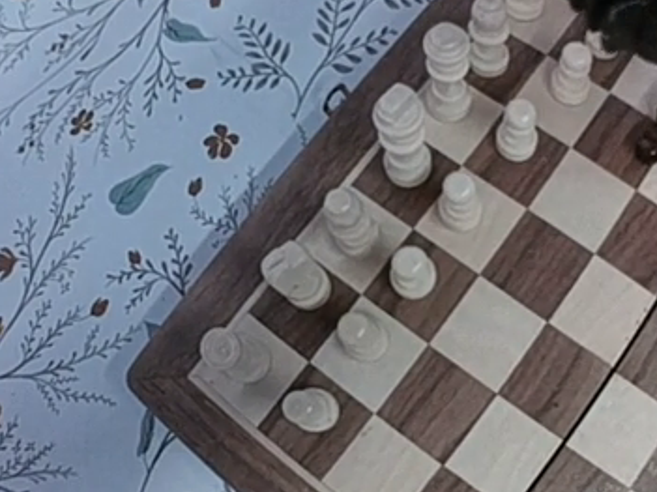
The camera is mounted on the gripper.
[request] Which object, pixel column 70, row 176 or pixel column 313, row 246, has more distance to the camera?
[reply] Pixel column 70, row 176.
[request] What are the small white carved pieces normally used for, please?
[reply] Playing chess
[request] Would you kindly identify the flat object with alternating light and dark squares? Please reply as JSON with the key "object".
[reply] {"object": "chessboard"}
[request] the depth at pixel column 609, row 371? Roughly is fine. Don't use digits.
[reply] Eight inches.
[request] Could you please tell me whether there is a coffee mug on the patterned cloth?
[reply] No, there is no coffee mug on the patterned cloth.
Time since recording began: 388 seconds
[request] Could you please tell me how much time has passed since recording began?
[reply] 388 seconds
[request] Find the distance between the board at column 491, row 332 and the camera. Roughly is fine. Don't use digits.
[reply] Eight inches.
